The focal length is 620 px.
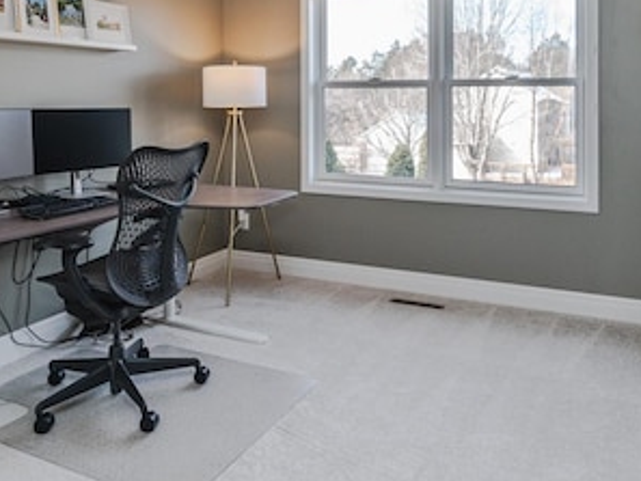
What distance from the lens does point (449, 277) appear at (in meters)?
4.30

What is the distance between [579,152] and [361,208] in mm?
1547

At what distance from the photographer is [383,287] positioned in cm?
453

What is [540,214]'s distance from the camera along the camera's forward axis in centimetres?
397

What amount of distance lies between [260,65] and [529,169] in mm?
2155

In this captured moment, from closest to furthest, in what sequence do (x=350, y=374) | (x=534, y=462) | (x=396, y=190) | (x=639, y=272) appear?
(x=534, y=462), (x=350, y=374), (x=639, y=272), (x=396, y=190)

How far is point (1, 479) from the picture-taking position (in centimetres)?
233

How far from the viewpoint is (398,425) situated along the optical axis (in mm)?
2664

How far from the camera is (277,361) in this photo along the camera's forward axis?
329 cm

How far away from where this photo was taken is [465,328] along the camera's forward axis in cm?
373

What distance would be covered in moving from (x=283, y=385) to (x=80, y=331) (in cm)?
143

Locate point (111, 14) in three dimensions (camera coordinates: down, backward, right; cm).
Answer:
(-137, -364, -126)

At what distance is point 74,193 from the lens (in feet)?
11.2

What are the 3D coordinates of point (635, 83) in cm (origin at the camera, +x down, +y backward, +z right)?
(-95, -356, 189)

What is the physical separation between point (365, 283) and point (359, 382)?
1593 mm

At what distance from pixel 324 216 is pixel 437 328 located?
1359 millimetres

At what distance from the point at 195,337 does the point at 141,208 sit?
1261 millimetres

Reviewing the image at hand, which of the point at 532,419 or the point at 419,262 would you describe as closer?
the point at 532,419

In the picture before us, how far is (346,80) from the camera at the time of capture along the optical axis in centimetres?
455

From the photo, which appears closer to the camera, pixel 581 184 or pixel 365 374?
pixel 365 374

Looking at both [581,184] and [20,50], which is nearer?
[20,50]

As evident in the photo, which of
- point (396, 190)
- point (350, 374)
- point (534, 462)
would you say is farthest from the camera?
point (396, 190)

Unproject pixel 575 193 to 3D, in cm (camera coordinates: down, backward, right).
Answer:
(-31, -390, 163)
